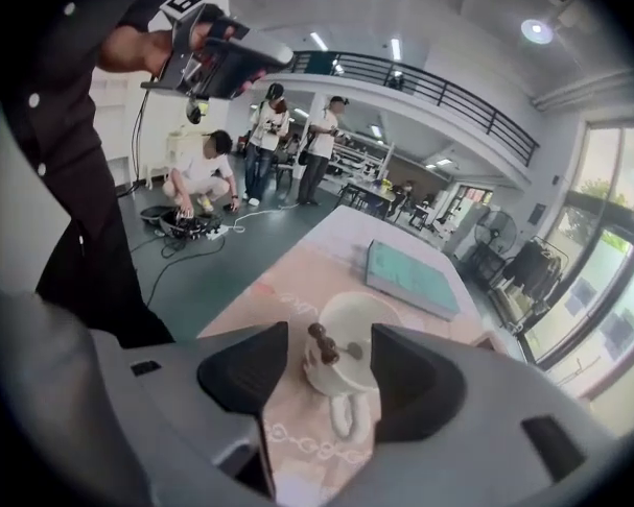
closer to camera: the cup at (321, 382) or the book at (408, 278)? cup
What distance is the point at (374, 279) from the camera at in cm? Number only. 30.5
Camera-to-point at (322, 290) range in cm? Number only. 27.9
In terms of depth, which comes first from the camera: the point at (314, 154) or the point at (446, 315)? point at (446, 315)
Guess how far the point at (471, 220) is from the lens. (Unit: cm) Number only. 314.3
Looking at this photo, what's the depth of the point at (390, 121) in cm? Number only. 329.7
